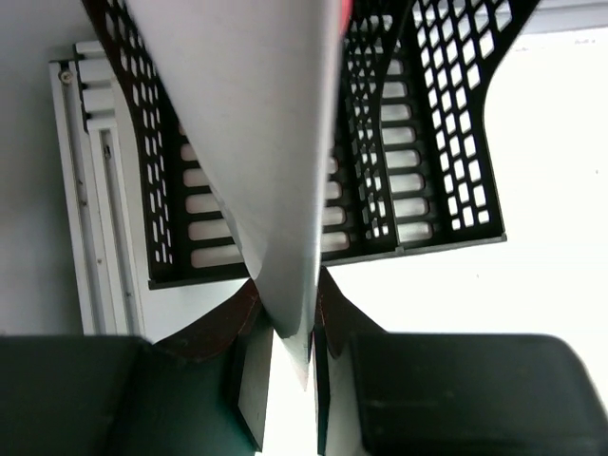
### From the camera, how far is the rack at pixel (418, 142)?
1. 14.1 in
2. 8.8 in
1. 14.1 in

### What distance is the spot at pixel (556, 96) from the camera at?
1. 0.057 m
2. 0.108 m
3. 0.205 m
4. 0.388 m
4. 0.388 m

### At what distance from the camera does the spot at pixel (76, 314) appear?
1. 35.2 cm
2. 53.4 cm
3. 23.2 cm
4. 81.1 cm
1. 35.2 cm

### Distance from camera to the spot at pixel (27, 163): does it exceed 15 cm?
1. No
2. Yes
2. Yes

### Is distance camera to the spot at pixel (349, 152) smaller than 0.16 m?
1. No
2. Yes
1. No

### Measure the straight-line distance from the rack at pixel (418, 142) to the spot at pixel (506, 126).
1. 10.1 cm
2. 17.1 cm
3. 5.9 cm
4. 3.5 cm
1. 10.1 cm

